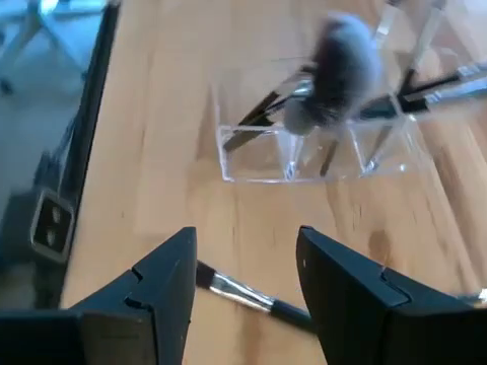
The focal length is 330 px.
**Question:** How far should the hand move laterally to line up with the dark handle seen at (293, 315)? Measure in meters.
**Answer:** right 0.040m

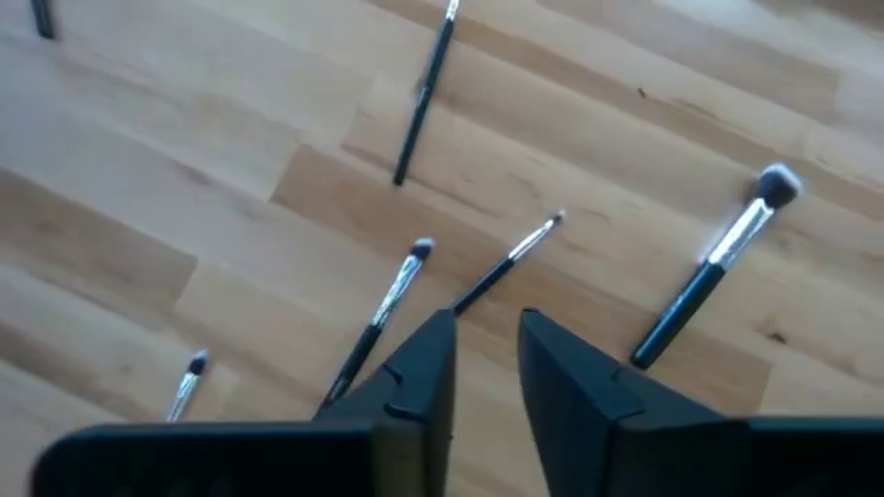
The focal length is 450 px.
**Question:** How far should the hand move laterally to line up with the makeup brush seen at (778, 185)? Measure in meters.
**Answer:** right 0.176m

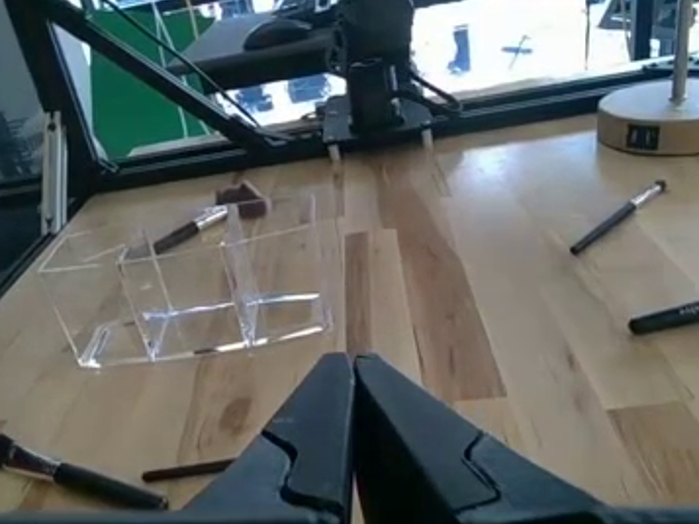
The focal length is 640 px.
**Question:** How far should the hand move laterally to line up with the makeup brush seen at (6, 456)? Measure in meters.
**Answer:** left 0.183m

